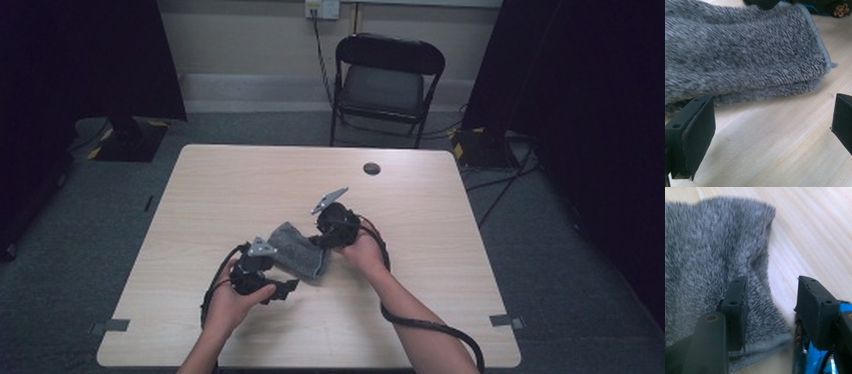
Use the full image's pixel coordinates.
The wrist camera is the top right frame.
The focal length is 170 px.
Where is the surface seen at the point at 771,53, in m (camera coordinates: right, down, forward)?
(0.010, -0.033, 0.138)

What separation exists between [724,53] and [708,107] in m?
0.056

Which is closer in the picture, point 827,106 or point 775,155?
point 775,155

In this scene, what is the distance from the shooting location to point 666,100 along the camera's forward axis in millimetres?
115

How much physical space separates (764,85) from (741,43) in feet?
0.124

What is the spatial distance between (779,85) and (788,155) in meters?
0.056

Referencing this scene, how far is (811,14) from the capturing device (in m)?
0.205

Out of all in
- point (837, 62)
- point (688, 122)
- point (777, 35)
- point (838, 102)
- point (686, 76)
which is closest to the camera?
point (688, 122)

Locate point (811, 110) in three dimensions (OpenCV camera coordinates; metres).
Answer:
(0.047, 0.016, 0.150)

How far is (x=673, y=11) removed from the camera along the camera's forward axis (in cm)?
13.2

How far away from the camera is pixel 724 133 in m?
0.132

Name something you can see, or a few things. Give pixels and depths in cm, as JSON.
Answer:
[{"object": "cloth", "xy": [725, 54], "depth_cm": 13.0}]

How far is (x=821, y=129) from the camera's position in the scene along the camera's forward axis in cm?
14.4

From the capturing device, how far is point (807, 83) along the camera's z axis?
0.148 metres

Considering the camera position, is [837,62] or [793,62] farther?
[837,62]

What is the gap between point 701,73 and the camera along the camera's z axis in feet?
0.407

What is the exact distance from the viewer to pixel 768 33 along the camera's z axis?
14.0cm

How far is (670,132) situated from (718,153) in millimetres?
68
